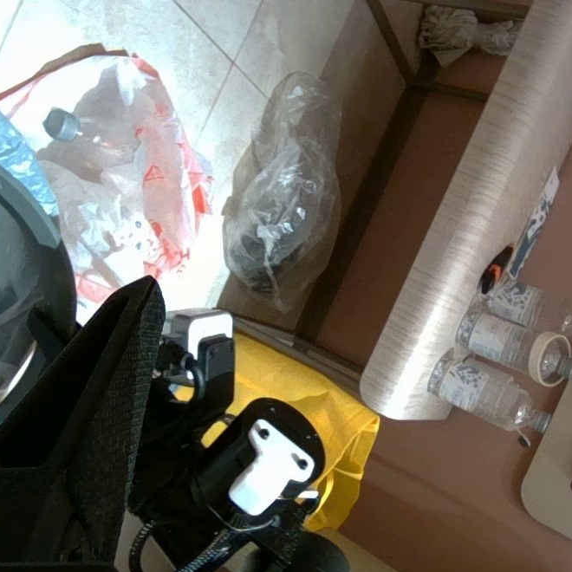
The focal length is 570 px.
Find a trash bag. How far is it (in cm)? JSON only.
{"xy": [282, 219], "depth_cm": 85.3}
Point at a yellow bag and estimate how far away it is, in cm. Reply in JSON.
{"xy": [270, 375], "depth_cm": 86.8}
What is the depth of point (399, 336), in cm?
76.7
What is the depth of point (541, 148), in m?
0.884
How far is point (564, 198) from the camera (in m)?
1.067
